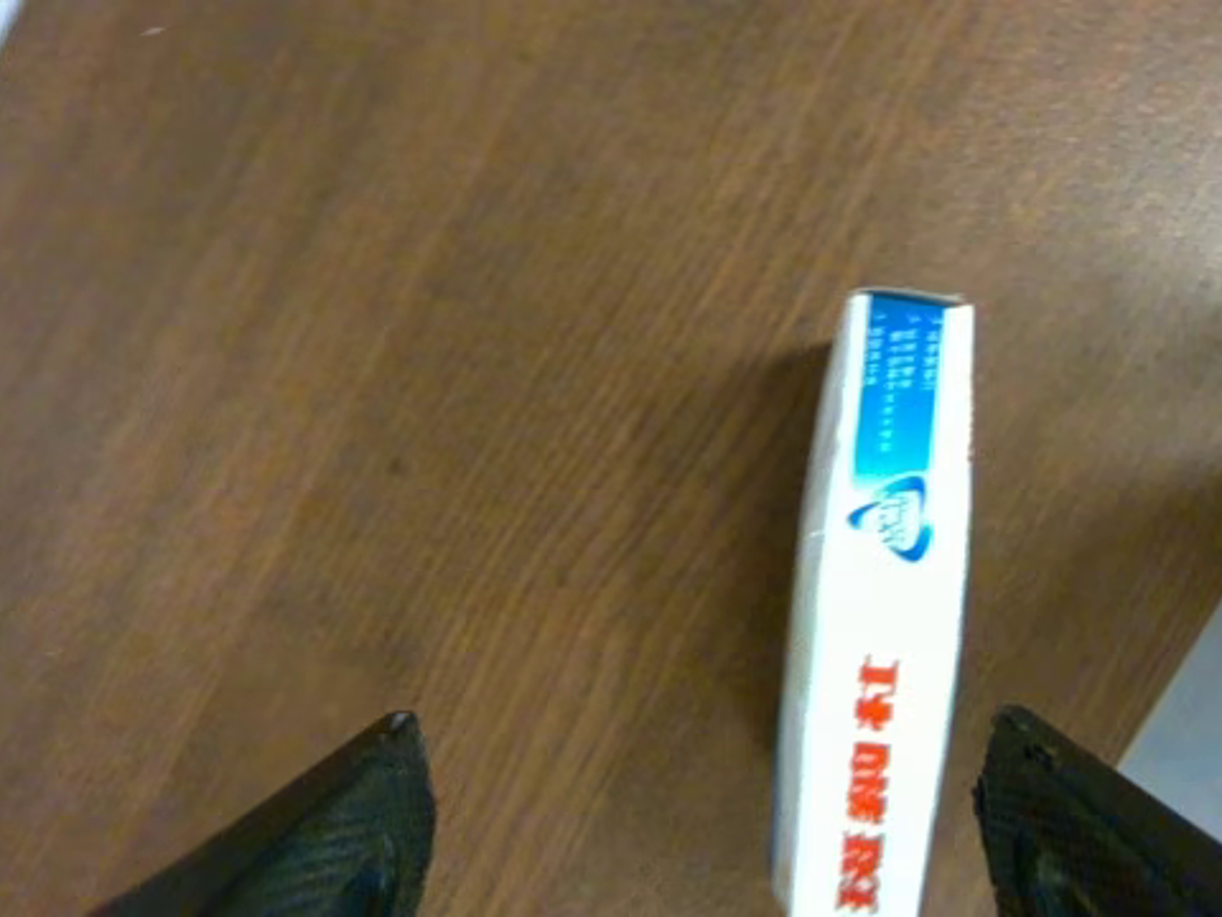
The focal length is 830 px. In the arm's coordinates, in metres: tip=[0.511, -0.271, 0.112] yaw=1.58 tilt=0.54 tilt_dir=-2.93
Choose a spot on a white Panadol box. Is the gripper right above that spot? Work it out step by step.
White Panadol box: at (877, 615)
Spot straight below the gripper: (765, 627)
Offset right in the image ≈ 0.024 m
Offset up in the image ≈ 0.009 m
Image right, in the arm's axes = (cos(yaw), sin(yaw)) = (cos(1.58), sin(1.58)) = (-0.009, 1.000)
Image up, in the arm's axes = (-sin(yaw), cos(yaw)) = (-1.000, -0.009)
Move = offset right · image right + offset up · image up = 0.024 · (-0.009, 1.000) + 0.009 · (-1.000, -0.009) = (-0.009, 0.024) m
New position = tip + move = (0.511, -0.271) + (-0.009, 0.024) = (0.502, -0.247) m
Distance to move = √((-0.009)² + 0.024²) = 0.026 m
Lined up (within 0.02 m)? 0.026 ≥ 0.02, so no
